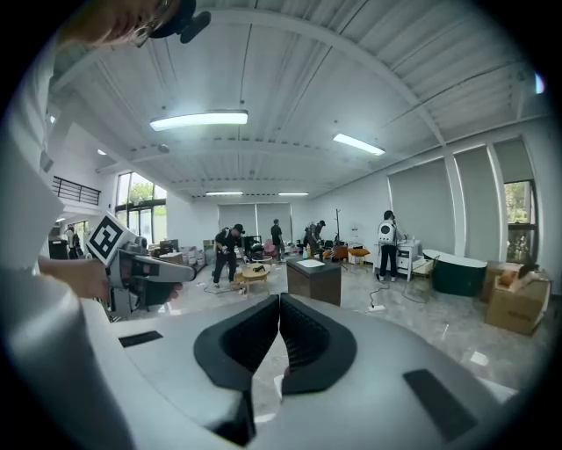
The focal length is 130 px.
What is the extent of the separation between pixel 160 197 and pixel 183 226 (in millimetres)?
1780

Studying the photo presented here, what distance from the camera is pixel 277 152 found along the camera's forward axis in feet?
7.877

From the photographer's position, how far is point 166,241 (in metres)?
3.857

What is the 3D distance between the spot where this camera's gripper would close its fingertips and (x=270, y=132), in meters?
2.608

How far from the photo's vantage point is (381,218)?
3382 mm

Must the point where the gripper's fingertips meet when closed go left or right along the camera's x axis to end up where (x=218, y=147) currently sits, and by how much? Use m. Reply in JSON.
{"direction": "left", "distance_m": 1.163}

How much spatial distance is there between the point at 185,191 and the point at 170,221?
1.505 metres

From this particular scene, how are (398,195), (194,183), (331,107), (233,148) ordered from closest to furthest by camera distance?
(331,107), (233,148), (398,195), (194,183)

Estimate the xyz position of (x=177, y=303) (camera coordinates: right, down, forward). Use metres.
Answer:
(-1.968, 1.471, 1.921)

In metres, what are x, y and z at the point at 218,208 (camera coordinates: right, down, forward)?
(-2.696, -0.740, 5.309)

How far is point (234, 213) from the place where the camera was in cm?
547.5

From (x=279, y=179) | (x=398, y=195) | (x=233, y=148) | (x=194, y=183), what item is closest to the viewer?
(x=233, y=148)

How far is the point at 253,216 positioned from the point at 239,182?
6.320 feet

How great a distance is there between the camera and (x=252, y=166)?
3.331 m

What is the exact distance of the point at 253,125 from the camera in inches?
72.53

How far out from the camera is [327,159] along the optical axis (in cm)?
277.9

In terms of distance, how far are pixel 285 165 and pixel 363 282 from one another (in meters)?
3.549

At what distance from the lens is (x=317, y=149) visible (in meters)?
2.675

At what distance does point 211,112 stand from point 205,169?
2279 mm

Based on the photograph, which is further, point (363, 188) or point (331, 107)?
point (363, 188)

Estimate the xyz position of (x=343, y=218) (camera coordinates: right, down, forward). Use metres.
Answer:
(2.404, -0.298, 4.847)

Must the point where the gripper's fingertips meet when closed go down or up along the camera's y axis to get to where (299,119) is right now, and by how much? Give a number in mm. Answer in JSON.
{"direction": "up", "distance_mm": 1754}

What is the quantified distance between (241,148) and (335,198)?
4.300m

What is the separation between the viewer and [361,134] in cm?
205.2

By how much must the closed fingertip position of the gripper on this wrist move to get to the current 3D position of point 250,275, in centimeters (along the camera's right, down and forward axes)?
(-58.0, 88.8, 229.9)

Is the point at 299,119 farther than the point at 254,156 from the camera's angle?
No

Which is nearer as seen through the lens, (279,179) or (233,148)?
(233,148)
